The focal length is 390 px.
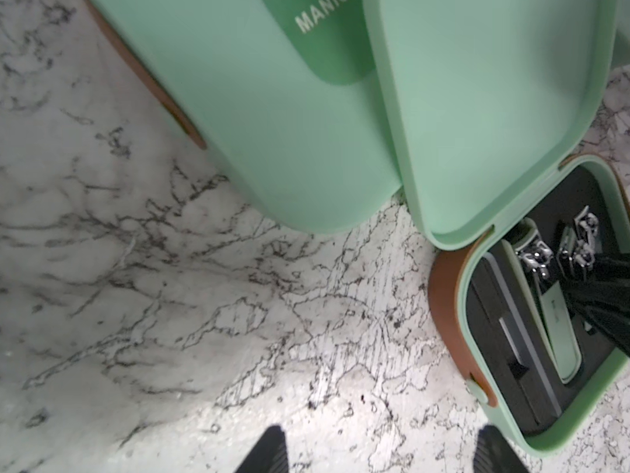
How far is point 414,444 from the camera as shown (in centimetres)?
16.3

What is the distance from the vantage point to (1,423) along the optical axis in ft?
0.390

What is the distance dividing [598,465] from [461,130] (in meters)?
0.214

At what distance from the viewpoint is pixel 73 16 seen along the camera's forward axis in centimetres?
11.3

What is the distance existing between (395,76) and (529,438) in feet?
0.538

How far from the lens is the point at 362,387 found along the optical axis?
15.2cm

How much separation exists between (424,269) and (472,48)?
0.081 meters

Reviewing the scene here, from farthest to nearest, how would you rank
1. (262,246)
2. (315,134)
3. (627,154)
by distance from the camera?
(627,154) → (262,246) → (315,134)

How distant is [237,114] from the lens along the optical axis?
0.102 metres

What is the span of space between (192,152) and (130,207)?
0.90 inches

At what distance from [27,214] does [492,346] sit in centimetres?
16.0

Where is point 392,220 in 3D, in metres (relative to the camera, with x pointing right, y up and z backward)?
(0.031, 0.006, -0.149)

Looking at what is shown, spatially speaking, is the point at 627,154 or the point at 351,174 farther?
the point at 627,154

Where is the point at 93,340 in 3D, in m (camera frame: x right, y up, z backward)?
(-0.062, -0.027, -0.123)

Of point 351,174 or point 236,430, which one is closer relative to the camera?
point 351,174

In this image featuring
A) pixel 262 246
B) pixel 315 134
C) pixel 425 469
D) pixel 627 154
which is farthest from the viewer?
pixel 627 154

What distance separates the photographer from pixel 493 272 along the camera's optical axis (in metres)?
0.150

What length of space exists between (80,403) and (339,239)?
0.089 metres

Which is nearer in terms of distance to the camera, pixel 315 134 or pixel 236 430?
pixel 315 134

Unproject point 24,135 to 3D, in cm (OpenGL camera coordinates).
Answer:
(-7.4, 2.5, -11.3)

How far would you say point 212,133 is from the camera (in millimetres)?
101

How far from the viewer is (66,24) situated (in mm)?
113

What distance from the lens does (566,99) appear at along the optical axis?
5.34 inches
